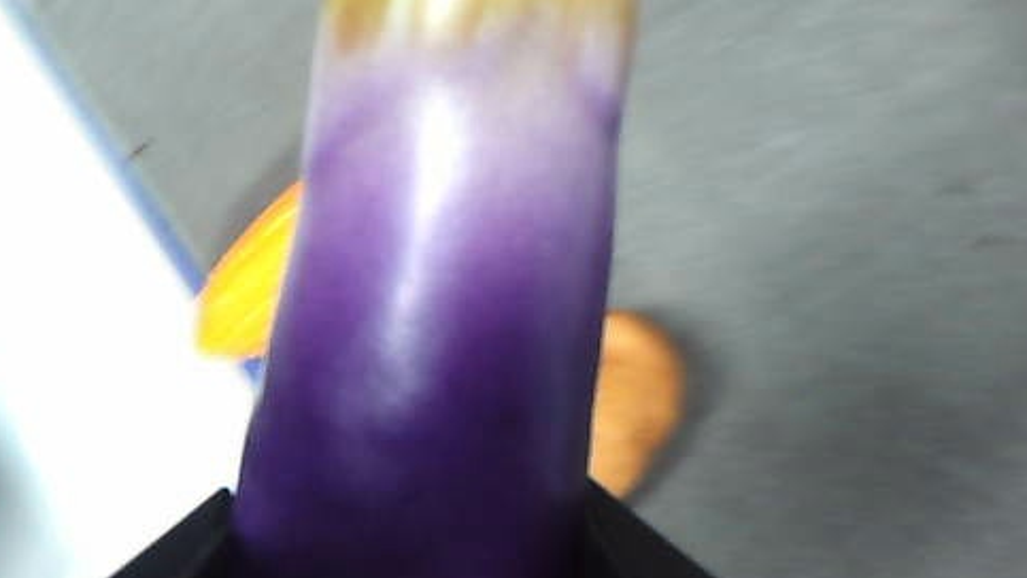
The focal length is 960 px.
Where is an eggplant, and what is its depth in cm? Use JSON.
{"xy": [434, 417], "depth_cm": 9.1}
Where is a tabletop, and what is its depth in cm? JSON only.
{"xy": [849, 202], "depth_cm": 36.8}
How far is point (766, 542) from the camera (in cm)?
35.7
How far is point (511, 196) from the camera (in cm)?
9.4
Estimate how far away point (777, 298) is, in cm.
36.6
